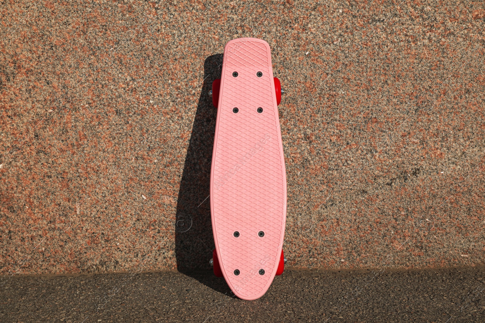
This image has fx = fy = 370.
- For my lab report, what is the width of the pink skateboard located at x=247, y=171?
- roughly 6.1 in
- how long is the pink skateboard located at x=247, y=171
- It measures roughly 21.7 in.
